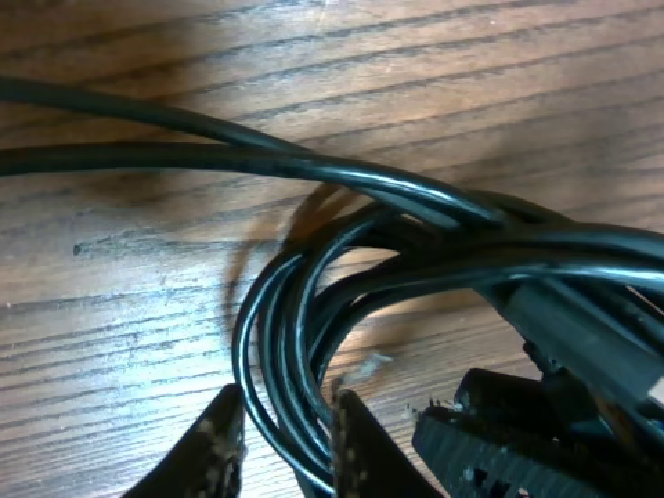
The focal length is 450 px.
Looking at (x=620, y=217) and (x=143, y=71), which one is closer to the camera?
(x=143, y=71)

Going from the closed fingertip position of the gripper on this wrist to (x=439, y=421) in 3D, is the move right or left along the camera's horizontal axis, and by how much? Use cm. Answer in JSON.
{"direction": "right", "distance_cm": 3.5}

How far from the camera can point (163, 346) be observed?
0.389ft

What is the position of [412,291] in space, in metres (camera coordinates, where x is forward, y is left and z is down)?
(0.100, -0.018, 0.009)

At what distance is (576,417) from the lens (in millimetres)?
99

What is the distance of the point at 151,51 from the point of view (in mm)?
87

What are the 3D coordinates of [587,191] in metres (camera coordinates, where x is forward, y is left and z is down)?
(0.147, -0.079, -0.018)

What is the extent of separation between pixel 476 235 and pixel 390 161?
0.114ft

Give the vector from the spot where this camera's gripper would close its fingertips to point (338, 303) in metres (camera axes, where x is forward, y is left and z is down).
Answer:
(0.019, -0.010, -0.020)

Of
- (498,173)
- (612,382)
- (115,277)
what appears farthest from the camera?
(498,173)

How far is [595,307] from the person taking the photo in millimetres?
85

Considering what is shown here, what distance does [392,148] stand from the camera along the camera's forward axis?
0.12 meters

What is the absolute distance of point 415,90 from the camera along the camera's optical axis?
0.365 feet

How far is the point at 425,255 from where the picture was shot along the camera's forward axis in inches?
3.84

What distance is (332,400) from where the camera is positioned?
0.494 feet

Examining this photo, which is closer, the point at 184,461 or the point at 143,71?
the point at 184,461

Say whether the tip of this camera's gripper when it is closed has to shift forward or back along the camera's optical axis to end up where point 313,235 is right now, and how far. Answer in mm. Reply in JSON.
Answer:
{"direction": "forward", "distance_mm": 20}

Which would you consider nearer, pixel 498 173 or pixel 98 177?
pixel 98 177

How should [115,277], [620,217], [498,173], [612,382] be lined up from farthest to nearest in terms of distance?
[620,217]
[498,173]
[115,277]
[612,382]

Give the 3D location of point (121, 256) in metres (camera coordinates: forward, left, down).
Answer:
(0.103, 0.050, 0.002)

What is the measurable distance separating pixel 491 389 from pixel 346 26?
98mm

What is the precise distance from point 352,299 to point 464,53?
0.07m

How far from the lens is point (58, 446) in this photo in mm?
121

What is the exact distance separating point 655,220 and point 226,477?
0.543 feet

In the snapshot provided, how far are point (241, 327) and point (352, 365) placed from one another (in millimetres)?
47

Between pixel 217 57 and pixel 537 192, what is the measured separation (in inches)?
3.96

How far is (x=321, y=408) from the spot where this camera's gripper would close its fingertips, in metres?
0.03
